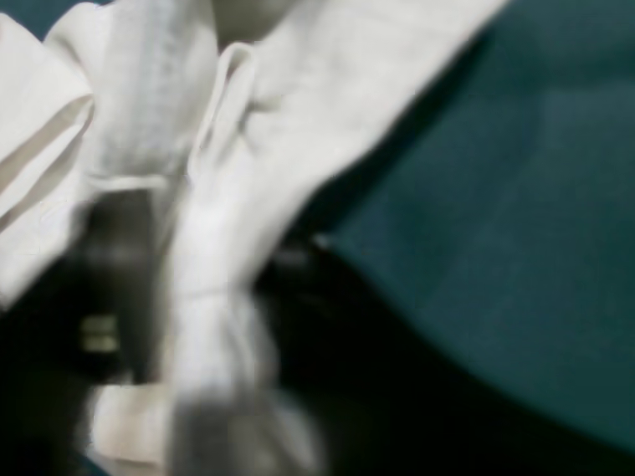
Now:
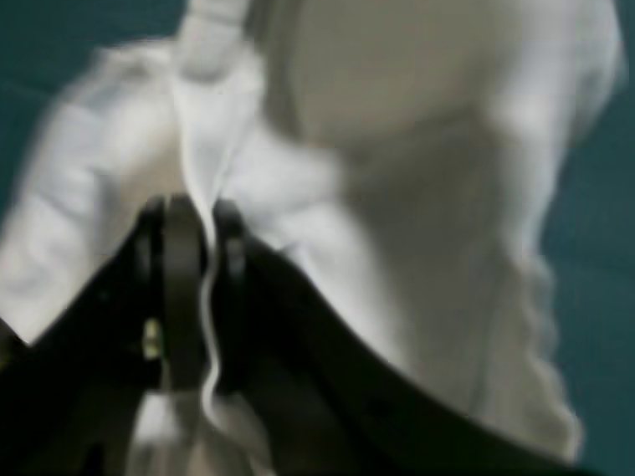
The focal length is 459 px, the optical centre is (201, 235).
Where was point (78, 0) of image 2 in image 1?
out of view
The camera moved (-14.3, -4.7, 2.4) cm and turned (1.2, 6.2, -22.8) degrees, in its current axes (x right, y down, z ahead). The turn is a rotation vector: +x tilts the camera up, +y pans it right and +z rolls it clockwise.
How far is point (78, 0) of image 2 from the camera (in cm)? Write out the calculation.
Match in image 1: out of view, so can't triangulate
Estimated depth ≈ 39.0 cm
